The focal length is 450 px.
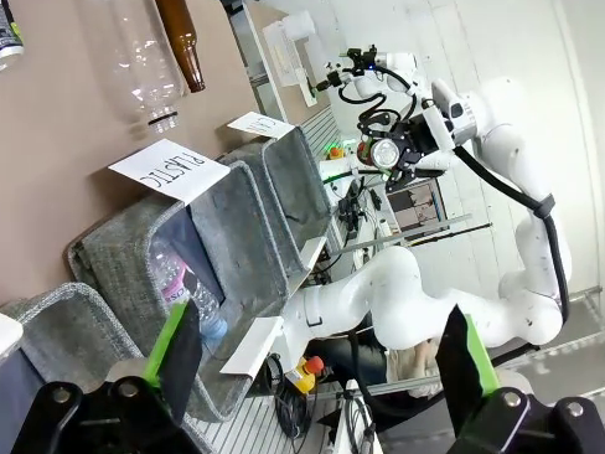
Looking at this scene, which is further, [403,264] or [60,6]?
[403,264]

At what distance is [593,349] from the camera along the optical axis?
3.400 m

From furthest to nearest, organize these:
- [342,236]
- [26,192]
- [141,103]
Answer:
[342,236]
[141,103]
[26,192]

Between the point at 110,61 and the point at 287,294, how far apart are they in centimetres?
41.1

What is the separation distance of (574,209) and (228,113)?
3.497 meters

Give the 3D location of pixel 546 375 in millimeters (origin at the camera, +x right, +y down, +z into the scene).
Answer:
(2117, 1300, 3379)

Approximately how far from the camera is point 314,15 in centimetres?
315.1

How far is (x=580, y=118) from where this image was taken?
9.961 ft

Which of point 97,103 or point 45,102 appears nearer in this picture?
point 45,102

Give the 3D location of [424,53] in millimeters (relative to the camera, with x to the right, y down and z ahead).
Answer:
(921, -1283, 3111)

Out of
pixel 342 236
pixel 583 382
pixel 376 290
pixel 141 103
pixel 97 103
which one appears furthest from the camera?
pixel 583 382

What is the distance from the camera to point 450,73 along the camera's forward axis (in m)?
3.131

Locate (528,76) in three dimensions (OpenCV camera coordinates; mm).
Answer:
(1739, -1131, 3011)

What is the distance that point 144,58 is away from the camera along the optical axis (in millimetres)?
595

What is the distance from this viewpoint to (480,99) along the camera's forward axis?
0.739 metres

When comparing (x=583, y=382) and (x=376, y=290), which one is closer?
(x=376, y=290)

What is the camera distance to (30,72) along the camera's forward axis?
0.385m

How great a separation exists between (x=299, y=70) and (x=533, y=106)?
6.778 ft

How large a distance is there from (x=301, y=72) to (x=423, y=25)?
1440mm

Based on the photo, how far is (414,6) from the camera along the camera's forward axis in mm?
2986

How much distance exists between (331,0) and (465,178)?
5.693 feet

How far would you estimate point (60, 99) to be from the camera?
0.424m

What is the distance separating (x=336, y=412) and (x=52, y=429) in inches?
50.73
